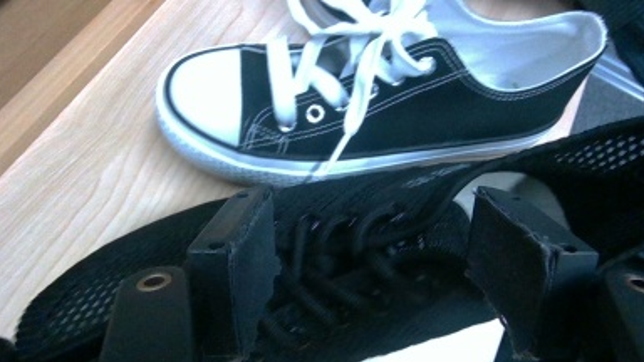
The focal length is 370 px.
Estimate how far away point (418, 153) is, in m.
0.213
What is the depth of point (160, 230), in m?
0.167
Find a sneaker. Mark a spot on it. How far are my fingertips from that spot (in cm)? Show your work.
Where the fingertips would meet: at (371, 225), depth ~ 11.4 cm
Sneaker: at (420, 86), depth ~ 19.4 cm
Ahead = object depth - fingertip depth = 19.4 - 11.4 = 8.0 cm
Right of the fingertips ~ 3.3 cm
Down from the fingertips ~ -6.9 cm
Total distance = sqrt(ahead**2 + right**2 + down**2) = sqrt(8.0**2 + 3.3**2 + (-6.9)**2) = 11.1 cm
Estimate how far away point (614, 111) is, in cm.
121.6
